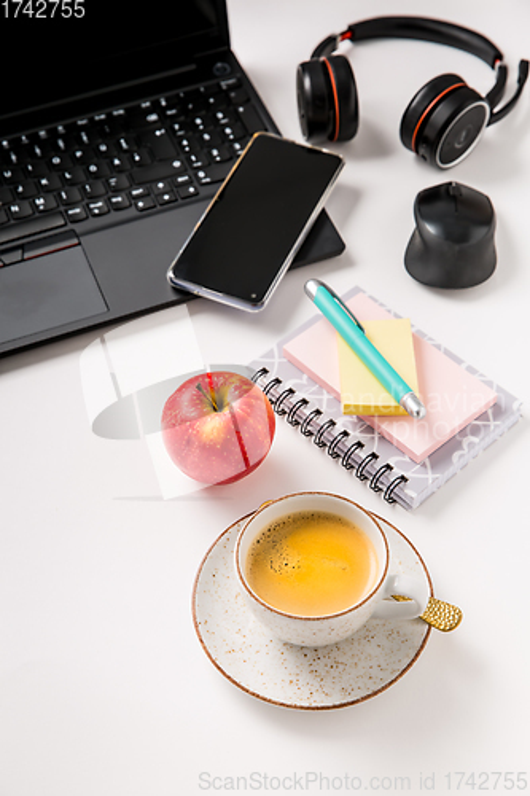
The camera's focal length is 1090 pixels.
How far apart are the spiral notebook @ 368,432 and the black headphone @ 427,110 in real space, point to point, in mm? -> 294
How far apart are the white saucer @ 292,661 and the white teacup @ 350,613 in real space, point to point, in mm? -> 68
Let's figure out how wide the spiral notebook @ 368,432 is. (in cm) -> 11.0
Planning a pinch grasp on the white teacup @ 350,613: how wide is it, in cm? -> 8.7
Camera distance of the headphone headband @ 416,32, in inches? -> 40.0
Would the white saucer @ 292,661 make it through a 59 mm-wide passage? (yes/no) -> No
